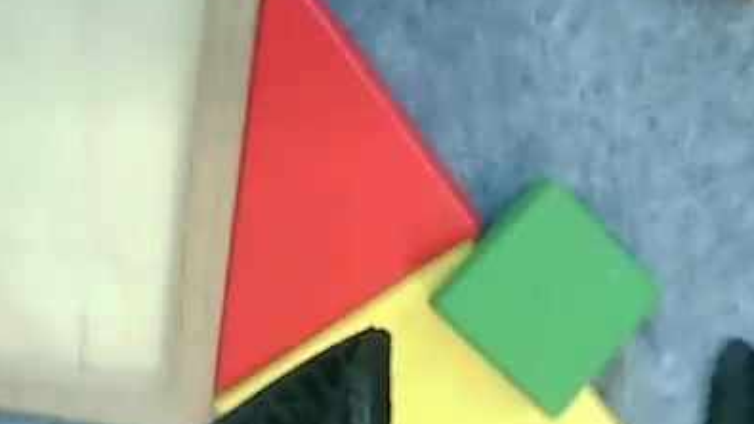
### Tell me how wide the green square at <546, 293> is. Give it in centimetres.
3.4 cm

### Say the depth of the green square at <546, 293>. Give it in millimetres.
164 mm

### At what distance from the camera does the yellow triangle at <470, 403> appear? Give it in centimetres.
18.1 cm

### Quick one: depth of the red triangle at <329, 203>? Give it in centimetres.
16.9 cm

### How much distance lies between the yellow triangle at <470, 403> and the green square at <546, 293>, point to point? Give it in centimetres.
3.4 cm

